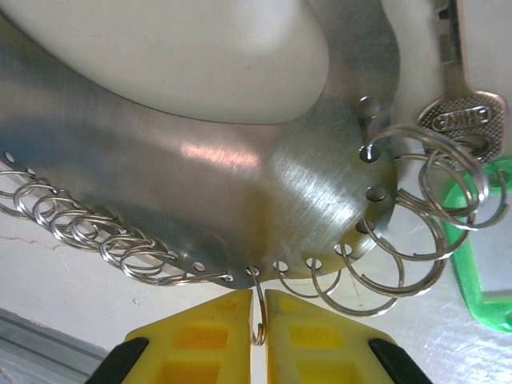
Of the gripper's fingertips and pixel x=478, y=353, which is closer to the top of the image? The gripper's fingertips
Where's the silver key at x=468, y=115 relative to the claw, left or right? Right
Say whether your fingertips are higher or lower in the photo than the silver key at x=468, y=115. Lower
